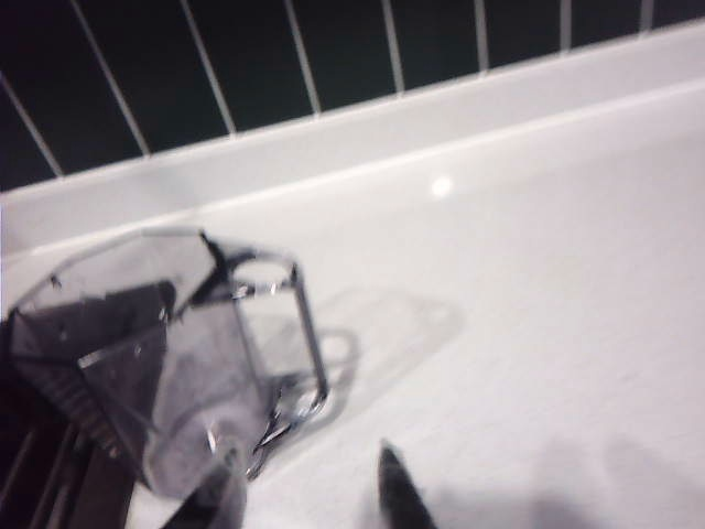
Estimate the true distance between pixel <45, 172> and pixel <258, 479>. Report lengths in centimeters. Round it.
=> About 36 centimeters
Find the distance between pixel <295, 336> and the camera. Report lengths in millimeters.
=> About 297 millimeters
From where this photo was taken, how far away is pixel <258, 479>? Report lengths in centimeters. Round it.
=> About 22 centimeters
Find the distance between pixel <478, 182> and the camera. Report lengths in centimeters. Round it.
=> About 41 centimeters
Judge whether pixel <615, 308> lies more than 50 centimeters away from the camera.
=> No
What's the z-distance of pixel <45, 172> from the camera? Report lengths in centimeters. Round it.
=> About 44 centimeters
